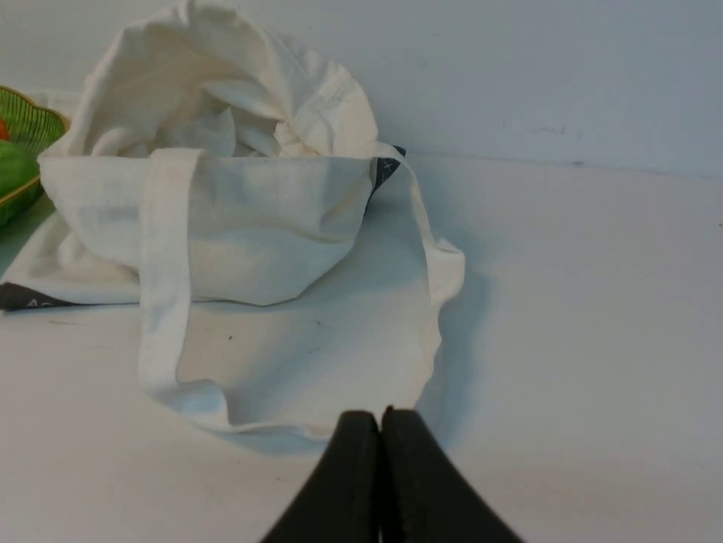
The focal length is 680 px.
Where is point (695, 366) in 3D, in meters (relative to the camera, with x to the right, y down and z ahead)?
(0.175, 0.050, 0.364)

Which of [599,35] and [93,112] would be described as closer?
[93,112]

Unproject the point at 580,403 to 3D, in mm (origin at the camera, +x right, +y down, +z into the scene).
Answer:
(106, 64, 335)

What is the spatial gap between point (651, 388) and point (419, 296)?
0.130 m

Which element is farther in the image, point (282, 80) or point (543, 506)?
point (282, 80)

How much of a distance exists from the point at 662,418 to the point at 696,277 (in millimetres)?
140

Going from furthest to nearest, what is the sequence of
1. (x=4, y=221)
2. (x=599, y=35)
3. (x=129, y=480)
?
(x=599, y=35), (x=4, y=221), (x=129, y=480)

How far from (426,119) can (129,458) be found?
1.156 ft

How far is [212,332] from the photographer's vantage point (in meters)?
0.360

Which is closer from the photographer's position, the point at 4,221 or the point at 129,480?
the point at 129,480

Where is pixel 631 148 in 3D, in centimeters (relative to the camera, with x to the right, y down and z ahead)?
(21.2, -9.6, 54.6)

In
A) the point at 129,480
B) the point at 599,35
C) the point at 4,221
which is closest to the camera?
the point at 129,480

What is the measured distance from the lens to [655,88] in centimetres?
51.3

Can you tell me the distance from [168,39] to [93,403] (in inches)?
9.40

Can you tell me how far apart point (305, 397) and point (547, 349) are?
13.4 cm

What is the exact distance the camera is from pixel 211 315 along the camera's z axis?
37.1 centimetres

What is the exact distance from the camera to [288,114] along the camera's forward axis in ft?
1.482

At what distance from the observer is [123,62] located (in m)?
0.411

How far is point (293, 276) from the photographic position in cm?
38.0

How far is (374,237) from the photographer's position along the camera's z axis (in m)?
0.448

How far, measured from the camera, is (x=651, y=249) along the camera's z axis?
0.458 metres

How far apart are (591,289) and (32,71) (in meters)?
0.441

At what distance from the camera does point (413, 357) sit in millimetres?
355
